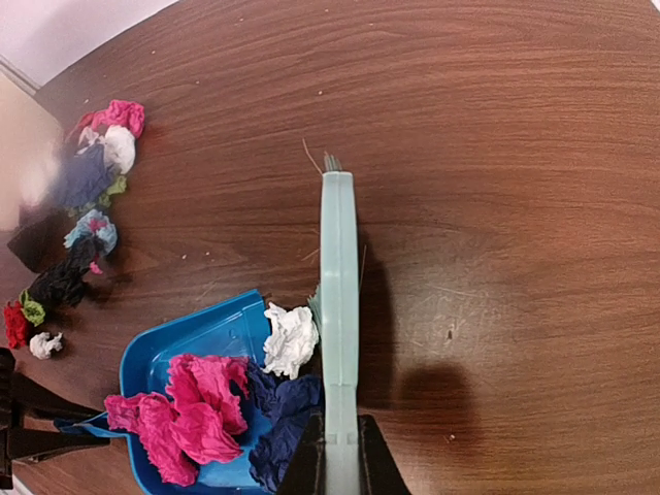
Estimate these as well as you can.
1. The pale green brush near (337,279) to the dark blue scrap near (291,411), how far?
Approximately 10.3 centimeters.
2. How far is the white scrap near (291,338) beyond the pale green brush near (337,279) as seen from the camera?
That's about 8.8 centimeters.
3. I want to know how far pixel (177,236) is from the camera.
Pixel (177,236) sits about 25.1 centimeters away.
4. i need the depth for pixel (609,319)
Depth: 14.8 centimeters.
